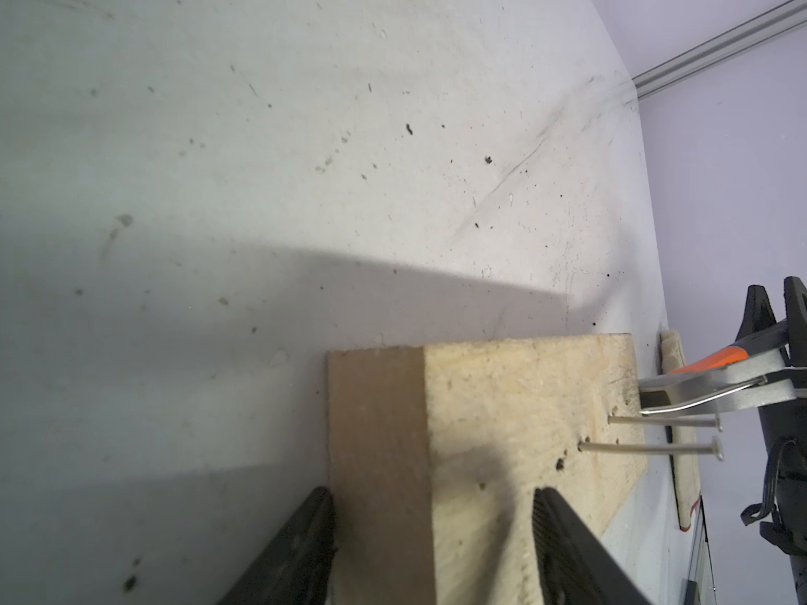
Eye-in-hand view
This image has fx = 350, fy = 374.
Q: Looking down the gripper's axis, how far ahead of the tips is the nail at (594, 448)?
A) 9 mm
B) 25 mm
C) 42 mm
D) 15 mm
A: C
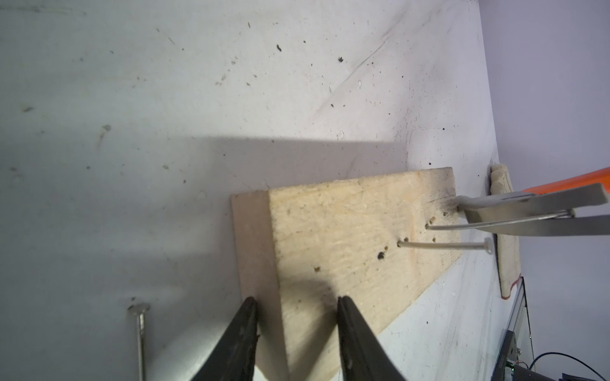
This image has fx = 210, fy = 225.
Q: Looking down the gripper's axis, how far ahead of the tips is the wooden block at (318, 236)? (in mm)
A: 13 mm
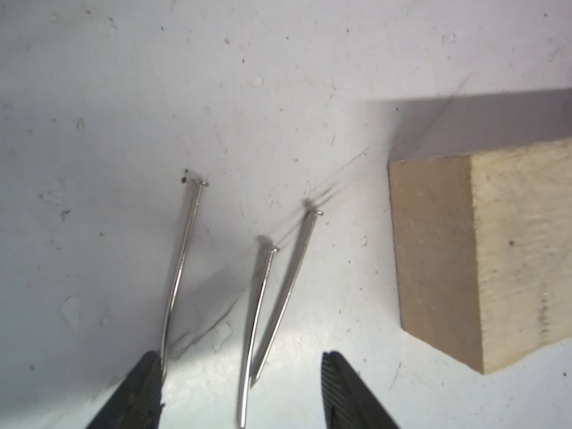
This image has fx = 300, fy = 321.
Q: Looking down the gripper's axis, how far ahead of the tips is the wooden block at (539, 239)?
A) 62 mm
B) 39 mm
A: B
